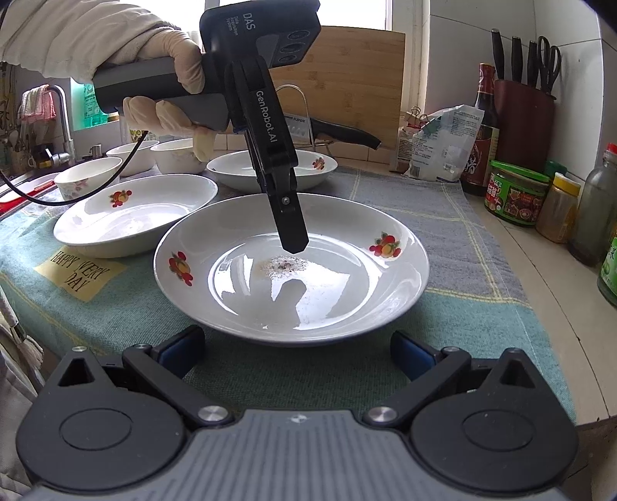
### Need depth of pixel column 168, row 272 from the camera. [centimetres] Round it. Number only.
16

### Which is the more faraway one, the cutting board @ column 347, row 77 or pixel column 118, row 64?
cutting board @ column 347, row 77

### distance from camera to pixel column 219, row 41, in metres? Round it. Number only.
0.15

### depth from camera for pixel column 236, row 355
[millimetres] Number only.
145

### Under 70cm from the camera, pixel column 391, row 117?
yes

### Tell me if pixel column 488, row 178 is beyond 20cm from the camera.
yes

